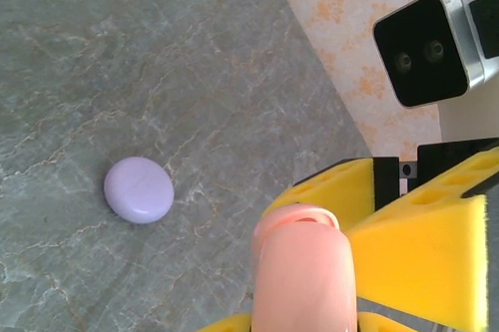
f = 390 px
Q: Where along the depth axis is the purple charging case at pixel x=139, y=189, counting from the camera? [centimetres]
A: The camera is 27.3 cm from the purple charging case at pixel x=139, y=189.
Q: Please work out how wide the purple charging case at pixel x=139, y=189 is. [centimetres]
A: Around 4.9 cm, I'd say.
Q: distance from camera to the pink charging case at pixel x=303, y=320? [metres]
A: Its depth is about 0.067 m.
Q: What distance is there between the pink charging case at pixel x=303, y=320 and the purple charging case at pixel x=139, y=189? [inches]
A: Looks like 9.3 in.
